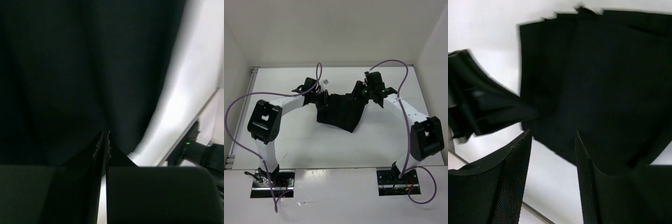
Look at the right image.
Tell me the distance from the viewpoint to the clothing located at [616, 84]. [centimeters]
24.4cm
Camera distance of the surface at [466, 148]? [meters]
0.635m
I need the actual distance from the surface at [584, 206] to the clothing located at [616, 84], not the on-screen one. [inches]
7.3in
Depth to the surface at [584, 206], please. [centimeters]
9.1cm
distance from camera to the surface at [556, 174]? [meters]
0.390m
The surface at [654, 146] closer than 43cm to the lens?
Yes
